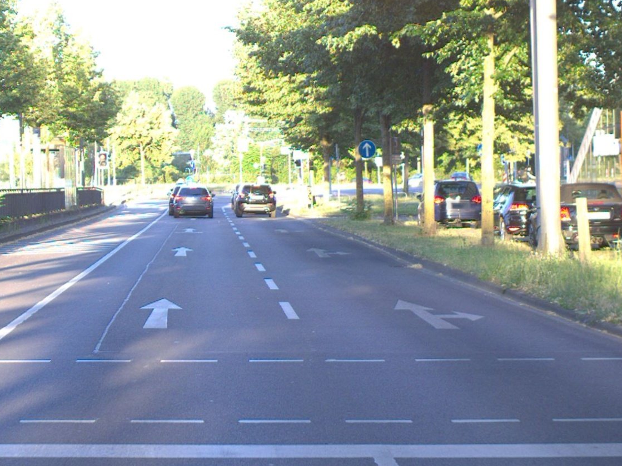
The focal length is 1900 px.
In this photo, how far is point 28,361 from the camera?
1580 cm

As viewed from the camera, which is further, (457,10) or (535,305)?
(457,10)

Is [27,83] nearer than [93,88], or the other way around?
[27,83]

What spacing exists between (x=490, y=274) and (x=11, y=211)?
23.0 metres

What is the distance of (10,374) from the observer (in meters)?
14.7

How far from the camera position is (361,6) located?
44.3 m

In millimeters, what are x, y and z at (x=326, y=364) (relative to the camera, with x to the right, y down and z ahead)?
(122, 1074, 15708)

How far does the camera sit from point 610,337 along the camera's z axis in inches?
728

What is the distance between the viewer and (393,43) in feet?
143

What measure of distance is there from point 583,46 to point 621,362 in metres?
21.7

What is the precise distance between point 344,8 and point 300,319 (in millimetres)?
24798

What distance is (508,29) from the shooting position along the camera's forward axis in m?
37.3

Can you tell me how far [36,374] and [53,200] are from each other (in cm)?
5021

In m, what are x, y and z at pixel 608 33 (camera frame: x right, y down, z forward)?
(5.82, -3.89, 37.61)

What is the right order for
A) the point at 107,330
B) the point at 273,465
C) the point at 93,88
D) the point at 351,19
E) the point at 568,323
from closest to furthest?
1. the point at 273,465
2. the point at 107,330
3. the point at 568,323
4. the point at 351,19
5. the point at 93,88

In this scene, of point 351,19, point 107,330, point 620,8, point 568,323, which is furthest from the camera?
point 351,19

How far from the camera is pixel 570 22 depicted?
38.0m

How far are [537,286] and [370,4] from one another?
46.0 ft

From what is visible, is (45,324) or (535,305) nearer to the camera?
(45,324)

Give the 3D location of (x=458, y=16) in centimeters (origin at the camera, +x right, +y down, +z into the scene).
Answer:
(300, -437, 3877)

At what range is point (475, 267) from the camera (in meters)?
30.9

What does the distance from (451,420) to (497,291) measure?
14084 millimetres

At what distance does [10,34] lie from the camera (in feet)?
153
